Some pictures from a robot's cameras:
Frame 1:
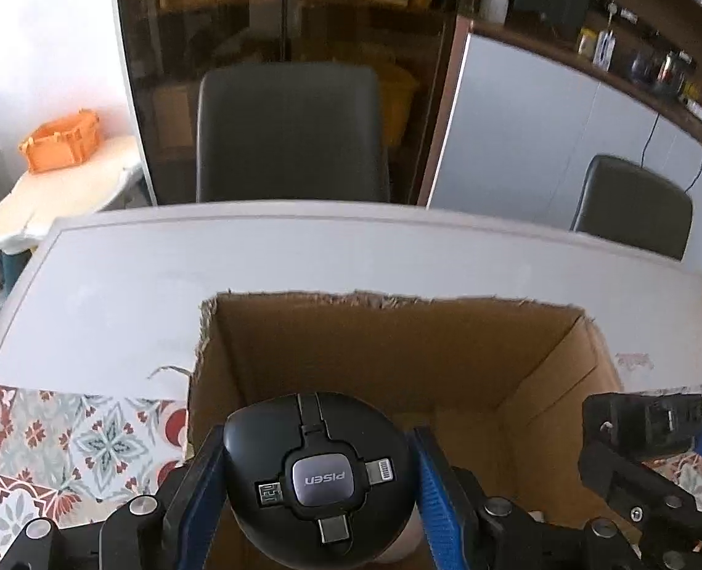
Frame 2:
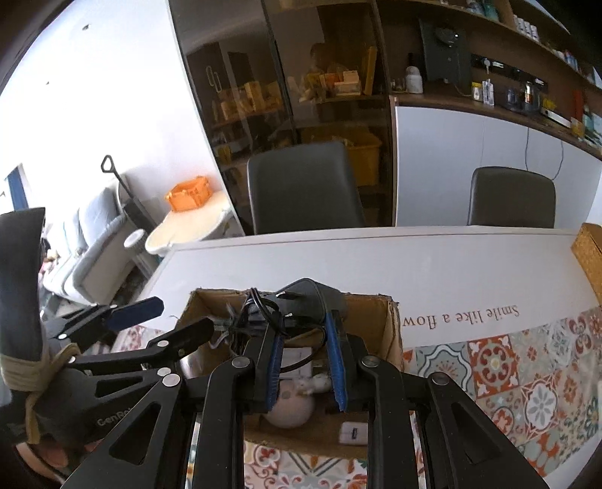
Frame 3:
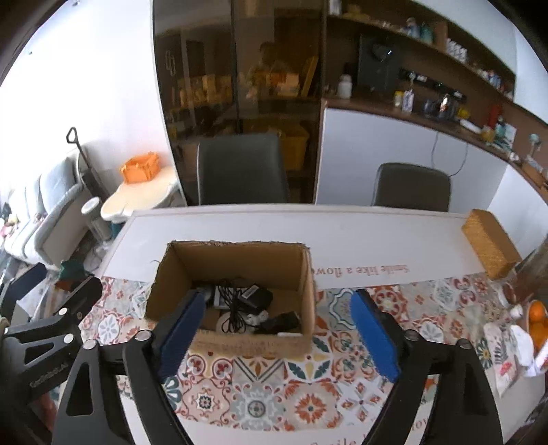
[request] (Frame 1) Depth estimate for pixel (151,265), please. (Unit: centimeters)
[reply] Looks like 40.6 cm.
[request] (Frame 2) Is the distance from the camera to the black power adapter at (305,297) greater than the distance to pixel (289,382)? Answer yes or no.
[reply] no
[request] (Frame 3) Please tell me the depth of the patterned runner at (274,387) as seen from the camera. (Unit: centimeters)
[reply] Its depth is about 29.4 cm.
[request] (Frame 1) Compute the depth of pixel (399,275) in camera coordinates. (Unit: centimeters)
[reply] Close to 43.4 cm.
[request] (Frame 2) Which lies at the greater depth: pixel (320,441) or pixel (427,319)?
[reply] That's pixel (427,319).
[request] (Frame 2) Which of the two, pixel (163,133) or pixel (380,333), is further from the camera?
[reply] That's pixel (163,133).
